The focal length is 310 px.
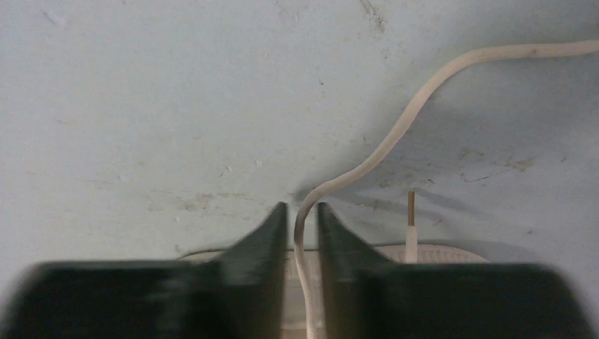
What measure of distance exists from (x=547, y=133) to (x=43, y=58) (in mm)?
219

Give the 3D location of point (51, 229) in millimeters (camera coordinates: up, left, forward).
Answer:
(-29, 123, 148)

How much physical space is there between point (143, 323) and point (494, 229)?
222mm

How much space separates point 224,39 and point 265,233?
6.9cm

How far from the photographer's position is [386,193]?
0.164 metres

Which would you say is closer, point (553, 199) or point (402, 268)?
point (402, 268)

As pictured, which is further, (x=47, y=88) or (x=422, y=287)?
(x=47, y=88)

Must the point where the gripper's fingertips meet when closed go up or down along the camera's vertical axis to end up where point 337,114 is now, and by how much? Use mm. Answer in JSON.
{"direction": "up", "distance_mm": 41}

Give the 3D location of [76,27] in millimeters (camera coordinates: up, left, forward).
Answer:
(46, 73, 98)

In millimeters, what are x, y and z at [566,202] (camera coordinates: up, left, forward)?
(-21, -168, 191)

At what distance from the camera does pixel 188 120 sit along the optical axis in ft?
0.403

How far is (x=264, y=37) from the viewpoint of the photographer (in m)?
0.107

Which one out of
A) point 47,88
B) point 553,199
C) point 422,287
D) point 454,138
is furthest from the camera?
point 553,199

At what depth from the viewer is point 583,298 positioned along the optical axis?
289 millimetres

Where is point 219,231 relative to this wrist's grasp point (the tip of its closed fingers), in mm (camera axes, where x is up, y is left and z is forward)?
(-15, 44, 15)

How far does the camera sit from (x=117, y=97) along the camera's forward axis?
11.3 cm

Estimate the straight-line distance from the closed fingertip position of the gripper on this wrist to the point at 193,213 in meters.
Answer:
0.055

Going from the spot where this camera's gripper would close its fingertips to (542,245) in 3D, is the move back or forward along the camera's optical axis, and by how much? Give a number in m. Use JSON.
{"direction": "forward", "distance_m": 0.070}

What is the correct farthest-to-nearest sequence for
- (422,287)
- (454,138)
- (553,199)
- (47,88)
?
(553,199) > (454,138) > (47,88) > (422,287)

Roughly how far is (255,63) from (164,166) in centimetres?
6.2

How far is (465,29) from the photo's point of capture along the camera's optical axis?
11.5 centimetres

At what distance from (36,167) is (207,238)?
0.082m

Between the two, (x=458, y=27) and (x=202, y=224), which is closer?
(x=458, y=27)

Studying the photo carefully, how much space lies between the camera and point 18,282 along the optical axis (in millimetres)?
168

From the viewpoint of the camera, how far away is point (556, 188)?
0.181m

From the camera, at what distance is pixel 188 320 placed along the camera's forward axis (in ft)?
0.114
